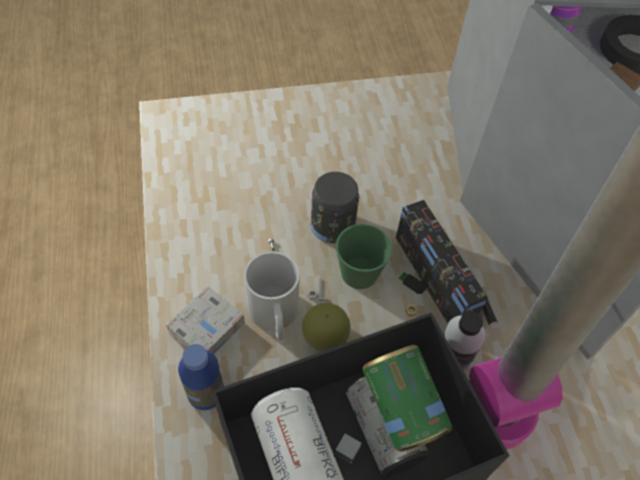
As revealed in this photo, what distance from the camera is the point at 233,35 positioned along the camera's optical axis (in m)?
2.540

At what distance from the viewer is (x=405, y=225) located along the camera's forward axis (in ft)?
3.370

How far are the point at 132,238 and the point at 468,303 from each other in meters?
1.346

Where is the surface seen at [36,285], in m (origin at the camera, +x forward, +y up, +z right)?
(1.923, -0.131, -0.816)

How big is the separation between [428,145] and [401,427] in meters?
0.579

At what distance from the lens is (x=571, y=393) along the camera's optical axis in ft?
3.115

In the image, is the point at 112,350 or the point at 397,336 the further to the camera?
the point at 112,350

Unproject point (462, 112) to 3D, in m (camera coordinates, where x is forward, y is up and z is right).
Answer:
(1.156, 0.221, 0.247)

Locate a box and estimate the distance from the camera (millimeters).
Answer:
[438,262], 960 millimeters

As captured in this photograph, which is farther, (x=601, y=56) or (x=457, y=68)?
(x=457, y=68)

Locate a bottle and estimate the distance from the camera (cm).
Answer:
(465, 337), 88.7 cm

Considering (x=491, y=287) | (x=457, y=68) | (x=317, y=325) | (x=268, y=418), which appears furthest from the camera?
(x=457, y=68)

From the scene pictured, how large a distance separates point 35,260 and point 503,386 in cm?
157.8

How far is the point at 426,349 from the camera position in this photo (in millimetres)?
928

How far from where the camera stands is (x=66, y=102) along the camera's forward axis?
232.0cm

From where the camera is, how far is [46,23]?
8.333 ft

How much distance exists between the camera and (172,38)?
251.9 centimetres

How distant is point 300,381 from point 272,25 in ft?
6.501

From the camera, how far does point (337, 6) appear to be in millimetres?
2657
